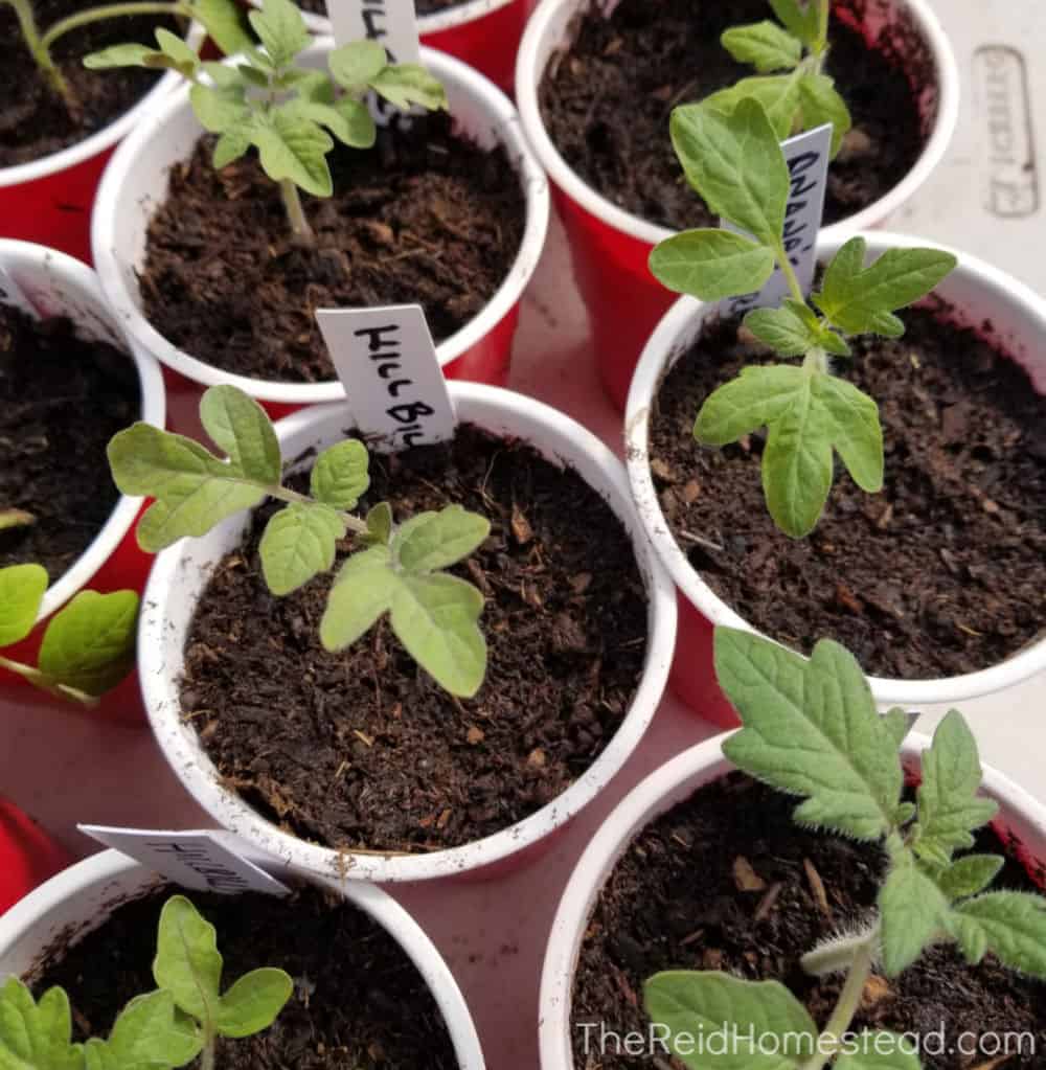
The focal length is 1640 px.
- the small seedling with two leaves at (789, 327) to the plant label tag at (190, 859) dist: 0.135 meters
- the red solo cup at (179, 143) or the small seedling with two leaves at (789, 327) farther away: the red solo cup
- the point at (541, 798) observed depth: 0.294 meters
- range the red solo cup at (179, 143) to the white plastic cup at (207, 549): 0.098 meters
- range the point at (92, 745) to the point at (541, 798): 0.116 meters
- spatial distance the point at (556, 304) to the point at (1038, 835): 0.182 meters
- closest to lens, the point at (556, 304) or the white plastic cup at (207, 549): the white plastic cup at (207, 549)
